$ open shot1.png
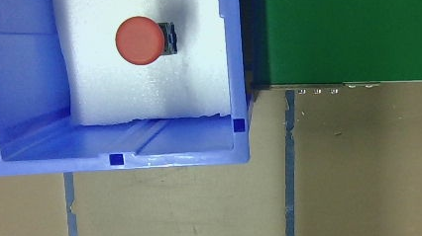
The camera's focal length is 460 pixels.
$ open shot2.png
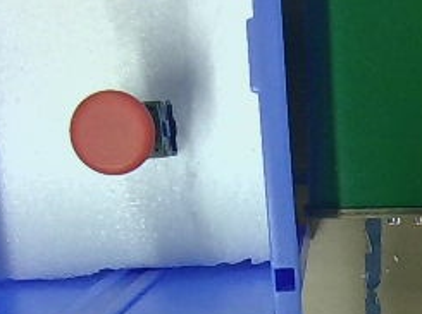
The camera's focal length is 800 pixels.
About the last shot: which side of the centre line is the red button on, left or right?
left
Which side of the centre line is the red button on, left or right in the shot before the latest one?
left
